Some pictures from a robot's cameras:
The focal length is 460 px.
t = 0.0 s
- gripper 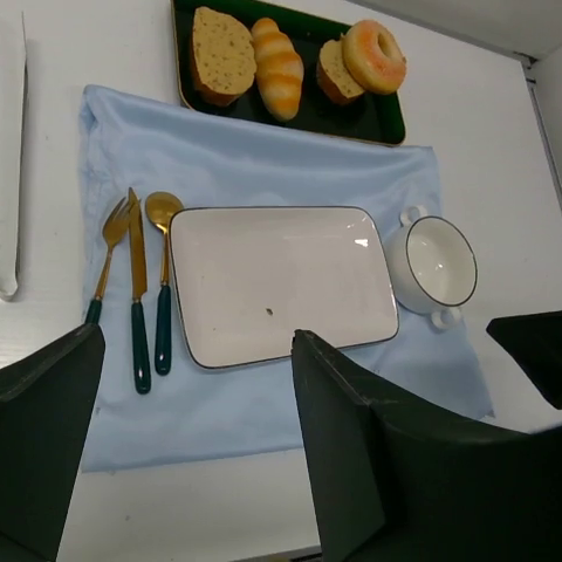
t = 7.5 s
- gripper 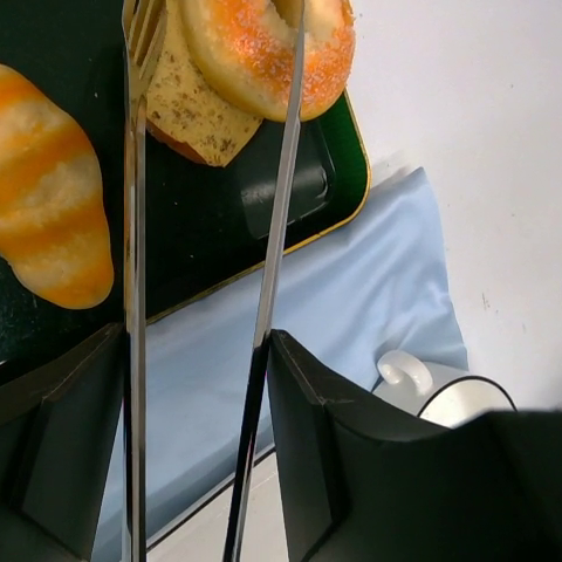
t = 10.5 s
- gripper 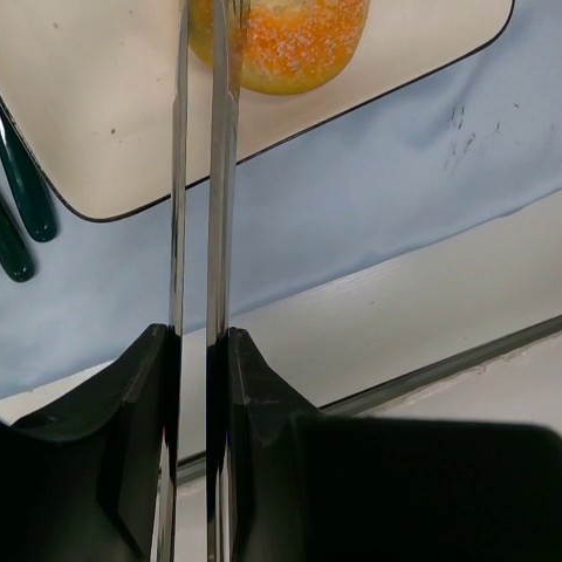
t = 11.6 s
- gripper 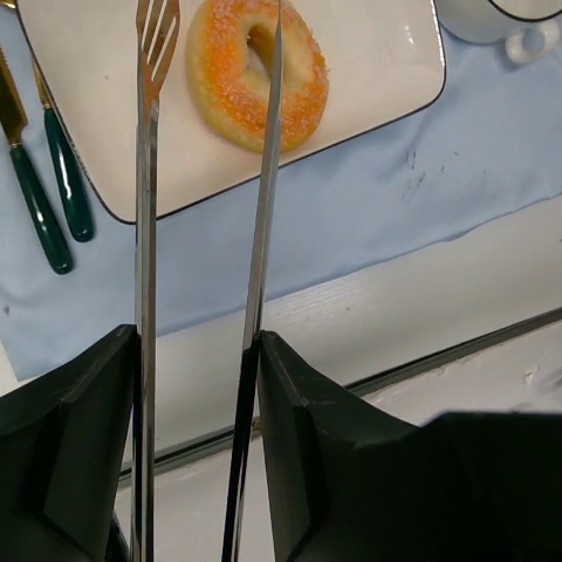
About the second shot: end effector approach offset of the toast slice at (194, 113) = 12.4 cm
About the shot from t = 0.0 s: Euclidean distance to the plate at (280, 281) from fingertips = 33.5 cm
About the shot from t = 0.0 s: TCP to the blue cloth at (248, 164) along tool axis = 34.1 cm
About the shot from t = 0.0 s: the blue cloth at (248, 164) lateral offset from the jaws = right: 4.2 cm
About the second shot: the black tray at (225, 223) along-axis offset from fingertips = 11.1 cm
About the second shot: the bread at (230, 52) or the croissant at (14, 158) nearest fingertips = the croissant
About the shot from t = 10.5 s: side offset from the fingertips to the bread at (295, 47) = right: 4.0 cm
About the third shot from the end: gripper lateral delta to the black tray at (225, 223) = right: 1.2 cm
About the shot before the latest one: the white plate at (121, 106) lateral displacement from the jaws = left: 3.9 cm
